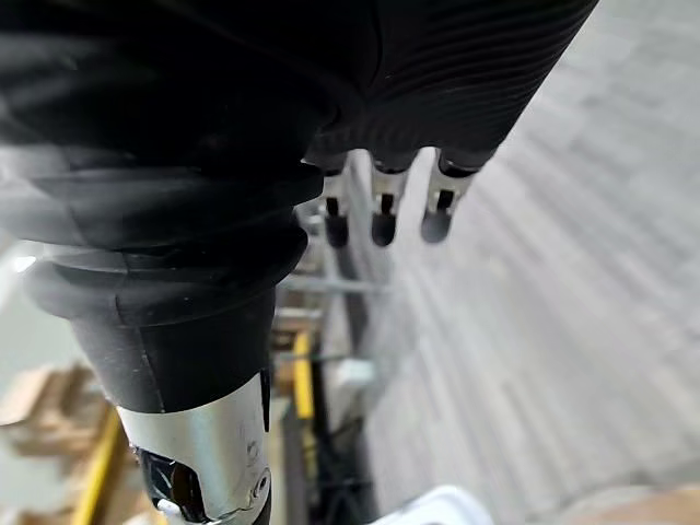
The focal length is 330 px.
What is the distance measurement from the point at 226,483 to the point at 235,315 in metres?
0.088

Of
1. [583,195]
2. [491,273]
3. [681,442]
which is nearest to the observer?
[681,442]

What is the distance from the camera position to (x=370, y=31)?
0.057 meters

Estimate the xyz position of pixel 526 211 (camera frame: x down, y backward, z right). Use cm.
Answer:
(-18.0, -88.2, 48.6)

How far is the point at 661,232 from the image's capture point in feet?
1.908

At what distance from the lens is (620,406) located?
0.619 m

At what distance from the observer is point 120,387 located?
8.1cm

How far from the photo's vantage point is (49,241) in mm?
62

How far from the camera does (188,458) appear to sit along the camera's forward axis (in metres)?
0.112

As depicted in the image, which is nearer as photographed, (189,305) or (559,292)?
(189,305)

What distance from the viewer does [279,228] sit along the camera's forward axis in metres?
0.077

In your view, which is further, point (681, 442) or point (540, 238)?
point (540, 238)

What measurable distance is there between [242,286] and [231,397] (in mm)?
39

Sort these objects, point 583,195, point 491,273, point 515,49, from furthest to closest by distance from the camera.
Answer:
point 491,273 → point 583,195 → point 515,49

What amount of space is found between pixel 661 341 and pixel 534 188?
18.00 inches

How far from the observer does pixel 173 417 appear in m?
0.088

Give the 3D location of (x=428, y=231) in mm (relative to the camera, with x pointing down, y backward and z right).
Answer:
(-23, -161, 41)

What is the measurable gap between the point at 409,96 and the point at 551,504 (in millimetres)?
973

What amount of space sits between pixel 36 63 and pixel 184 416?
8.0cm

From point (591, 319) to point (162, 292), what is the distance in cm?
83.6

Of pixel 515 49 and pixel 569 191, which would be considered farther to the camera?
pixel 569 191

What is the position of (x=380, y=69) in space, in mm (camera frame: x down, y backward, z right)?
(-42, -66, 7)

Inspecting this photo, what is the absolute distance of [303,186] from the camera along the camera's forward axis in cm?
7.7
